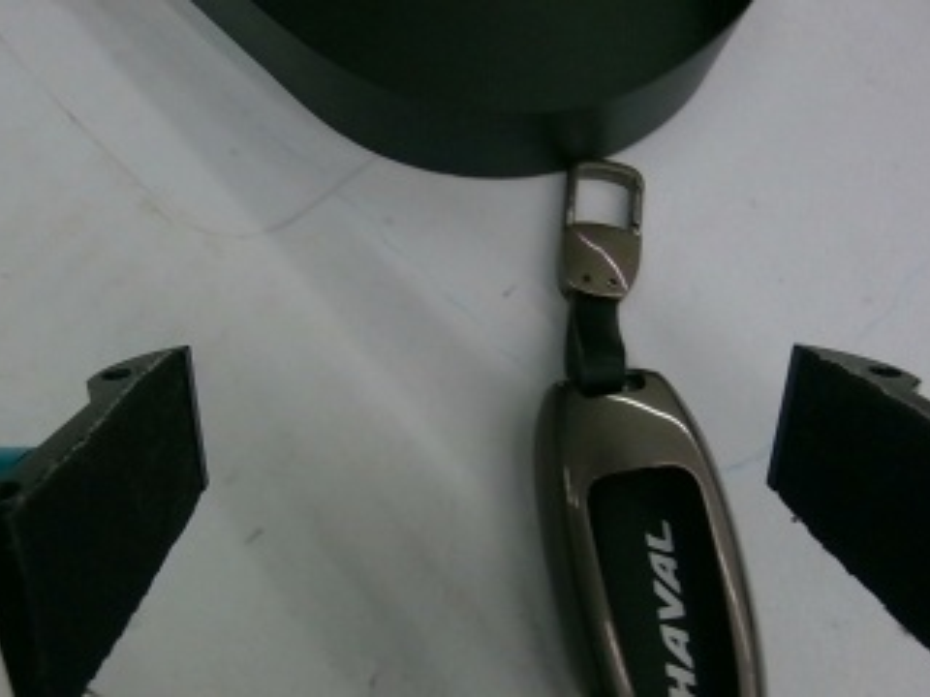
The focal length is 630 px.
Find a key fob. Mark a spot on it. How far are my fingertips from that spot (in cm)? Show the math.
Where the fingertips would meet: pixel (468, 384), depth: about 11.2 cm
Key fob: pixel (637, 538), depth: about 13.8 cm
Forward = object depth - fingertip depth = 13.8 - 11.2 = 2.6 cm
Right of the fingertips: about 3.9 cm
Down from the fingertips: about 3.5 cm
Straight-line distance = sqrt(forward^2 + right^2 + down^2) = sqrt(2.6^2 + 3.9^2 + 3.5^2) = 5.8 cm
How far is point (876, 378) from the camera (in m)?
0.079
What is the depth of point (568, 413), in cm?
14.0
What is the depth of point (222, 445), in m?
0.154
